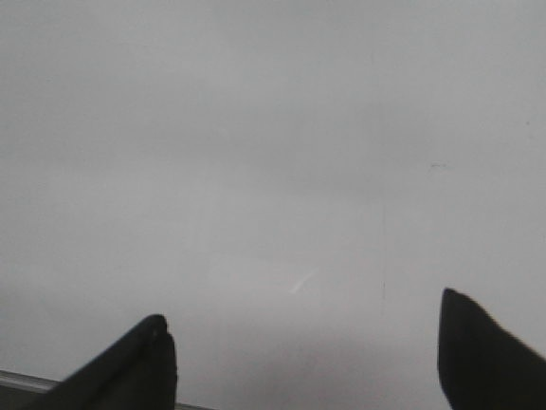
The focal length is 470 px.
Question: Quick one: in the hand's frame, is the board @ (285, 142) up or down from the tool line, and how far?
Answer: Up 0.5 inches

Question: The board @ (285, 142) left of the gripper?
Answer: Yes

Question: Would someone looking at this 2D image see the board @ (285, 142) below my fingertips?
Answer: No

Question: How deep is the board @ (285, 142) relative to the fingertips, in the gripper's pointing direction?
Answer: 7.6 inches

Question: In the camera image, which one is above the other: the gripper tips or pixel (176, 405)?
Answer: The gripper tips

